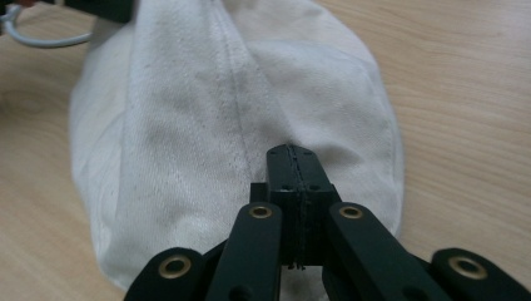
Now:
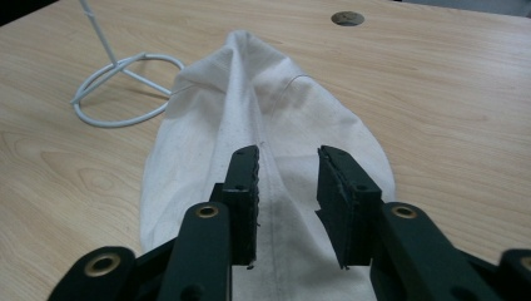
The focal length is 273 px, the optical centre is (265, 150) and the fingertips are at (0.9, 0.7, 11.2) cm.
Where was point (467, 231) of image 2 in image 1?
[469, 155]
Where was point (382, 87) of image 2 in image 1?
[378, 3]
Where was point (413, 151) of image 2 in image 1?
[410, 69]
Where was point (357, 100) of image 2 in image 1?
[346, 17]
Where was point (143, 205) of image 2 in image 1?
[73, 137]
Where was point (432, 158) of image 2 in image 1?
[432, 77]
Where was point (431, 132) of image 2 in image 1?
[432, 49]
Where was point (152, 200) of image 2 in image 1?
[83, 129]
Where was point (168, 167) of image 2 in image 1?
[104, 90]
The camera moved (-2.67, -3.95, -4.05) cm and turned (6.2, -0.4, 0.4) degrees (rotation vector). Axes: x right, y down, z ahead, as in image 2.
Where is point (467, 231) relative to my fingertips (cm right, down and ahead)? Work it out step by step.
In image 1: (469, 155)
Lens distortion: small
Without the rotation = (469, 155) rotated by (-6.2, 0.4, -0.4) degrees = (474, 183)
Disparity in y = 183 - 231 = -48 px
Pixels from centre = 183 - 150 = 33 px
Depth = (focal length × move down - pixels from centre × move ahead) / disparity = (273 × (-3.95) - 33 × (-4.05)) / (-48) = (-1078.35 - (-133.65)) / (-48) = -944.7 / (-48) = 19.7 cm
Right of the camera ≈ 14.8 cm
Down from the camera ≈ 5.9 cm
Offset = (right, down, depth) - fingertips = (14.8, 5.9, 19.7) - (0.9, 0.7, 11.2) = (13.9, 5.2, 8.5) cm
Would closing now pinch that exact spot? no
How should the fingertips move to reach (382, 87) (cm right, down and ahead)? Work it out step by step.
In image 1: (378, 3)
Lens distortion: small
Without the rotation = (378, 3) rotated by (-6.2, 0.4, -0.4) degrees = (374, 38)
Disparity in y = 38 - 87 = -49 px
Pixels from centre = 38 - 150 = -112 px
Depth = (focal length × move down - pixels from centre × move ahead) / disparity = (273 × (-3.95) - (-112) × (-4.05)) / (-49) = (-1078.35 - 453.6) / (-49) = -1531.95 / (-49) = 31.3 cm
Right of the camera = (x - centre x) × depth / focal length = (382 - 265) × 31.3 / 273 = 13.4 cm
Down from the camera = (y - centre y) × depth / focal length = (87 - 150) × 31.3 / 273 = -7.2 cm
Offset = (right, down, depth) - fingertips = (13.4, -7.2, 31.3) - (0.9, 0.7, 11.2) = (12.5, -7.9, 20.1) cm
Would closing now pinch that exact spot? no
